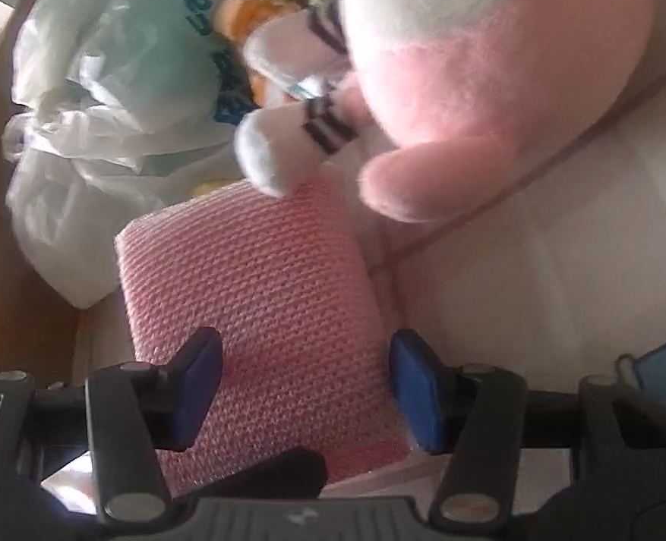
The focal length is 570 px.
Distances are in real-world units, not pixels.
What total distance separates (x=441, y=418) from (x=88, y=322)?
1.009ft

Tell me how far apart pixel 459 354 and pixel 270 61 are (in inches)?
4.34

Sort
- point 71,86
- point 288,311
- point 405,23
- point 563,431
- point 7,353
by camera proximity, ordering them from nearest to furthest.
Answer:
1. point 563,431
2. point 405,23
3. point 288,311
4. point 71,86
5. point 7,353

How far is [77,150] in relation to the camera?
241 mm

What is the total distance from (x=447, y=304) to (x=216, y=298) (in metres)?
0.075

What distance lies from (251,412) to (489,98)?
90 millimetres

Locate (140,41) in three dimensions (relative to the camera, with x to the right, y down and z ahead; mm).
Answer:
(-90, -107, 241)

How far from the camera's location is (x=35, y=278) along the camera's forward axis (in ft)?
1.142

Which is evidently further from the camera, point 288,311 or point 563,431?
point 288,311

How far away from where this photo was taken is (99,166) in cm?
24.5

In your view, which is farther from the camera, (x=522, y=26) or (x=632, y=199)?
(x=632, y=199)

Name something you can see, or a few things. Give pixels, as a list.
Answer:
- pink mesh sponge [250,308]

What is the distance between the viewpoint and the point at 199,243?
14.5 centimetres

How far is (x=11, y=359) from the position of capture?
31.8 cm

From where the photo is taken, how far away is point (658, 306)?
0.131m

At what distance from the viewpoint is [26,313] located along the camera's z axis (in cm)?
33.6

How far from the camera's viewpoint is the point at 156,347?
0.139 m

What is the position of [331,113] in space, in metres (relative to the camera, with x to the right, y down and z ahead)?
(0.000, -0.042, 0.147)
